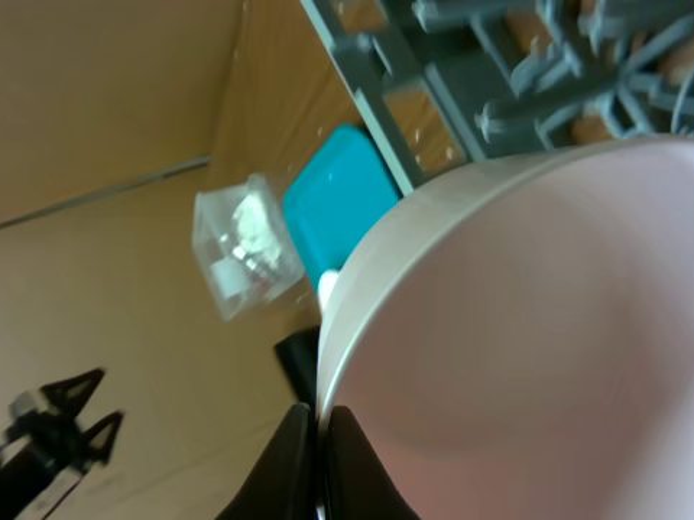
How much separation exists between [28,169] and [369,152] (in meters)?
0.625

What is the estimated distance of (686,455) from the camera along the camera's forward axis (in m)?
0.134

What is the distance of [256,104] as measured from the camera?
64.2 centimetres

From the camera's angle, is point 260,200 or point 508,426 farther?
point 260,200

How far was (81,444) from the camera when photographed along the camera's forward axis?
61.6 cm

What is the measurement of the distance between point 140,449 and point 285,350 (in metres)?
0.440

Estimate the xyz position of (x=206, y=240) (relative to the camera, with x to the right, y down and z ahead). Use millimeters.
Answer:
(-299, -41, 977)

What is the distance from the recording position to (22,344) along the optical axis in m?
0.985

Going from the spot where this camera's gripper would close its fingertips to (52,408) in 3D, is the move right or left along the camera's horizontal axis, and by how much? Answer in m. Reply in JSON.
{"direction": "left", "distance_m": 0.368}

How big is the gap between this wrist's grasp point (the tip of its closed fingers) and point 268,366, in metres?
1.113

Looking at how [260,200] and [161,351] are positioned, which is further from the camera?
[161,351]

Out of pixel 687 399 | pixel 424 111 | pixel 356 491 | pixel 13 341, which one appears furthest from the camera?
pixel 13 341

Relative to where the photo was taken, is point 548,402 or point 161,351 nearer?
point 548,402

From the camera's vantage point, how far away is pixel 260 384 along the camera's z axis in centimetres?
115.8

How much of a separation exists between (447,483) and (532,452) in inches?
1.12

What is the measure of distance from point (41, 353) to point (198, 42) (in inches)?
31.27

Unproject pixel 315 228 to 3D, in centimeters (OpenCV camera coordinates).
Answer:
(-4.1, -4.0, 61.0)

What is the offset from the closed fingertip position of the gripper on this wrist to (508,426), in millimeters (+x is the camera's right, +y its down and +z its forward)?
(54, 16, 50)

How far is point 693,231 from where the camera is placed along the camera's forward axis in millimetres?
120

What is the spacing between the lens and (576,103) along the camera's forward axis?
0.640 feet

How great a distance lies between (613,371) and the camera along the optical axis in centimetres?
14.1

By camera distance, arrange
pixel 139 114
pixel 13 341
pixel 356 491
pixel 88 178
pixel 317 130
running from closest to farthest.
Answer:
pixel 356 491, pixel 317 130, pixel 139 114, pixel 88 178, pixel 13 341

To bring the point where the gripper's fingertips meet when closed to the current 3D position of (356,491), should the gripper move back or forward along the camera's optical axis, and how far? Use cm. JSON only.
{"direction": "back", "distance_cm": 3.4}

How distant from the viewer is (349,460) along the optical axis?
0.069 meters

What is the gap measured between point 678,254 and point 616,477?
0.216 ft

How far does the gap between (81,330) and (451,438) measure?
1.098 metres

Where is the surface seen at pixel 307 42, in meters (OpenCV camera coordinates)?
(-0.040, -0.217, 0.464)
